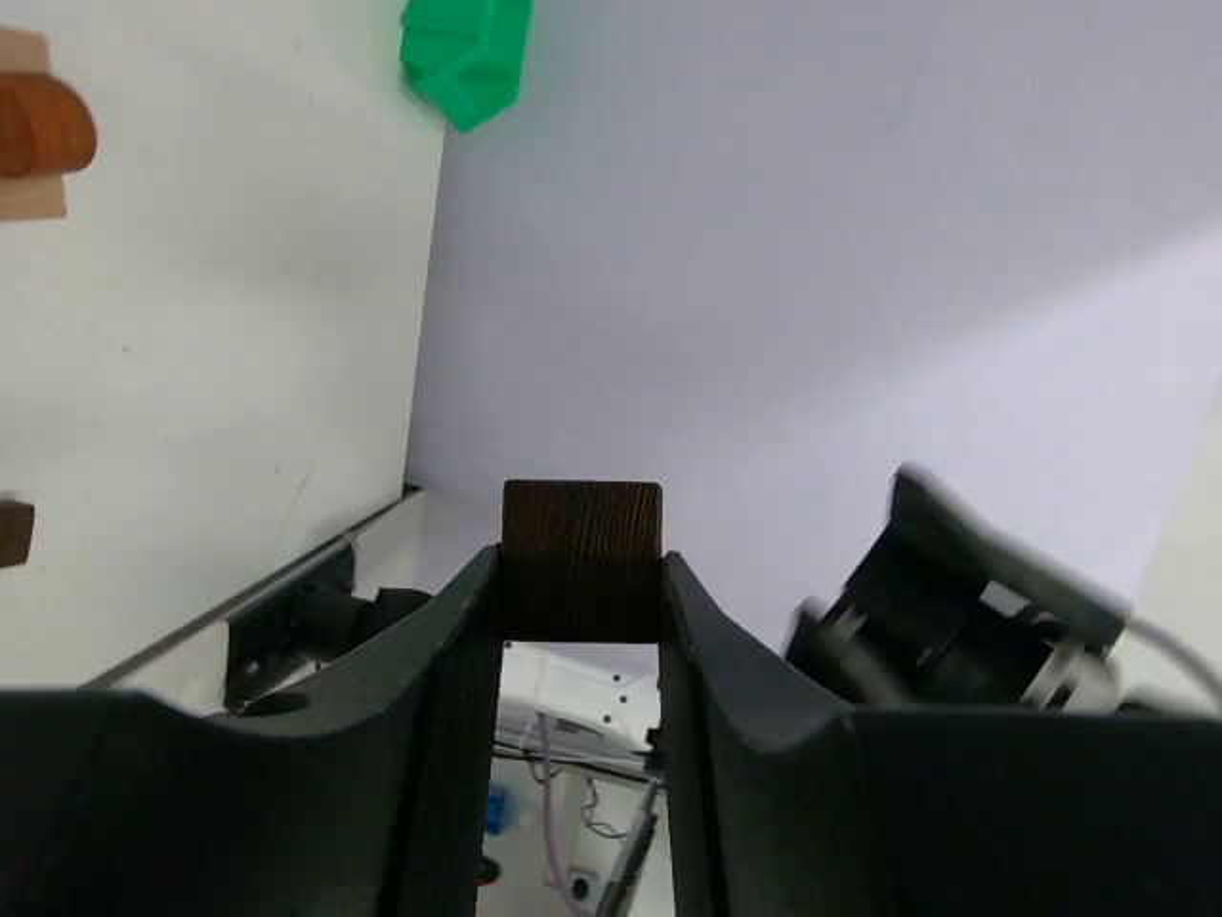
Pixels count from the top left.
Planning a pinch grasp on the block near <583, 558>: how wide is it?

29 millimeters

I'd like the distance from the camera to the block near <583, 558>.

137 millimeters

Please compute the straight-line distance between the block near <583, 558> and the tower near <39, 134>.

279 millimeters

